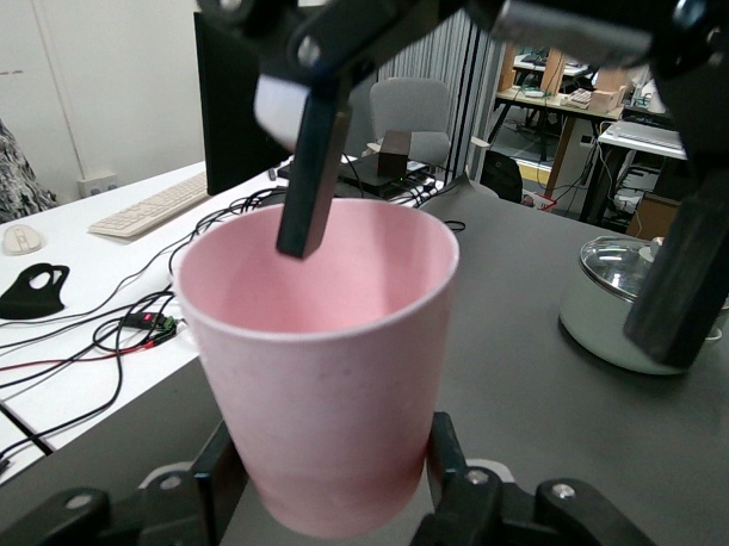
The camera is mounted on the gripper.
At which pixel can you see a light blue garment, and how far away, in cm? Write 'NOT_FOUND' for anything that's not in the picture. NOT_FOUND
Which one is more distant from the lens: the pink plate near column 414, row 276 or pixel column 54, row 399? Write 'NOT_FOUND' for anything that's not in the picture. NOT_FOUND
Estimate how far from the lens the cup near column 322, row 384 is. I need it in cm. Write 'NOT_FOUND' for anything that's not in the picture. I'd say 9.0 cm.
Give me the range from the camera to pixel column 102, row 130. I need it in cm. It's roughly 217.8 cm from the lens.
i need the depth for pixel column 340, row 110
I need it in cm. Looks like 11.9 cm.
